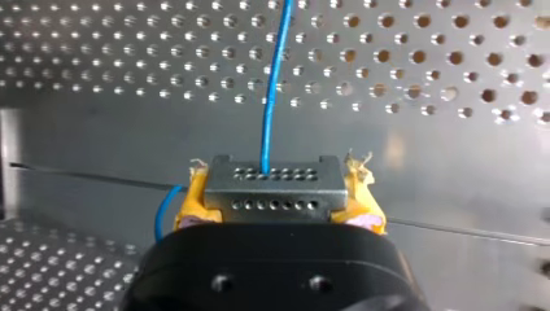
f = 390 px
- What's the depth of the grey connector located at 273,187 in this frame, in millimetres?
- Roughly 119 millimetres
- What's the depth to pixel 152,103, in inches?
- Roughly 12.0 inches
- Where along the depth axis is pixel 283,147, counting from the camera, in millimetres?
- Roughly 277 millimetres
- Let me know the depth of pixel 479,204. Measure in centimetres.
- Roughly 24.1 centimetres
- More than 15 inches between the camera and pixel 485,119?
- Nope
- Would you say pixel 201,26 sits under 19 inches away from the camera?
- Yep
